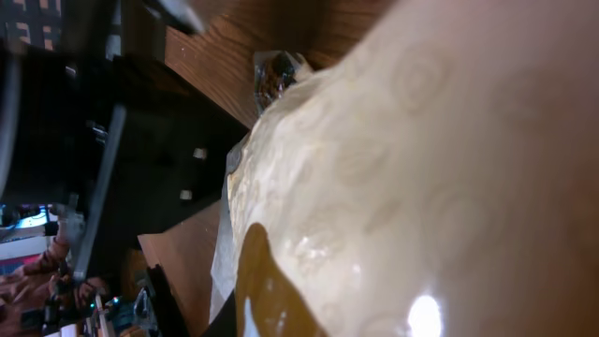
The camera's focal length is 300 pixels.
1. What depth would a depth sensor at the camera report for point column 243, row 58?
About 8.3 in.
2. Not the pixel distance, the real one: how far is point column 243, row 58 from point column 257, row 34?
About 0.8 in.
3. How far are point column 316, row 48 and point column 346, row 26 from each other?
About 0.8 in.
4. So is point column 346, row 26 further from the camera than 3 in, would you say? (yes/no)
Yes.
